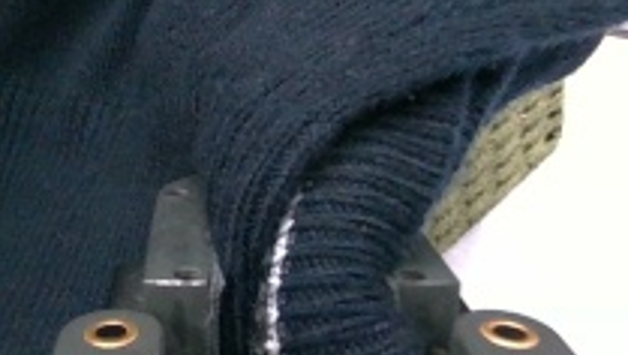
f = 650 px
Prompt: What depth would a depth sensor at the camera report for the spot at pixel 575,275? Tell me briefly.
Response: Estimated at 14 inches.

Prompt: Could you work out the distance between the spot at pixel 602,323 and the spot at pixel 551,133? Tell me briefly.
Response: Roughly 5 inches in a straight line.

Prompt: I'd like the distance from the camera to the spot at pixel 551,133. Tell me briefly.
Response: 17 inches, roughly.

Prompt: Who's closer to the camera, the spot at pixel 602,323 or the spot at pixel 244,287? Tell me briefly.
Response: The spot at pixel 244,287 is closer.

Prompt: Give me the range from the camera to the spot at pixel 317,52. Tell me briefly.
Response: Around 4 inches.

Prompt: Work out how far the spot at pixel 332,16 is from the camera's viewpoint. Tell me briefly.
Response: Looks like 4 inches.

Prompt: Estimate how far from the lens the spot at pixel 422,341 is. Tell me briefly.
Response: The depth is 3 inches.

